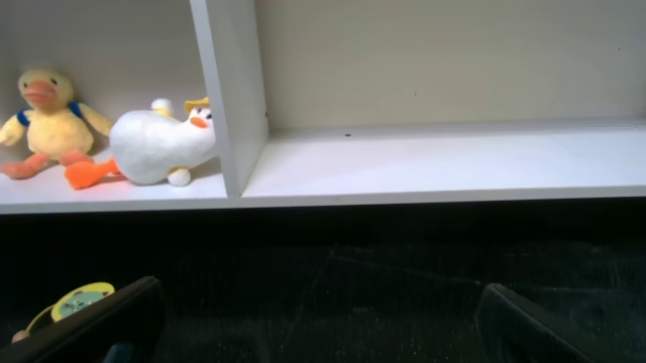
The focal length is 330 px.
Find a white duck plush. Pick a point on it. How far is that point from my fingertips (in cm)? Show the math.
Where the fingertips would meet: pixel (322, 286), depth ≈ 9.9 cm
White duck plush: pixel (159, 145), depth ≈ 32.3 cm
Ahead = object depth - fingertip depth = 32.3 - 9.9 = 22.4 cm
Right of the fingertips ≈ -15.9 cm
Down from the fingertips ≈ -6.9 cm
Distance = √(ahead² + right² + down²) = √(22.4² + (-15.9)² + (-6.9)²) = 28.3 cm
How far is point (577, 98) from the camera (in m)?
0.427
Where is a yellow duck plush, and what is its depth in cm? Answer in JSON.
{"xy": [59, 135], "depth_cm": 38.4}
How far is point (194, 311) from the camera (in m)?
0.320
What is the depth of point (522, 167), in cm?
33.9
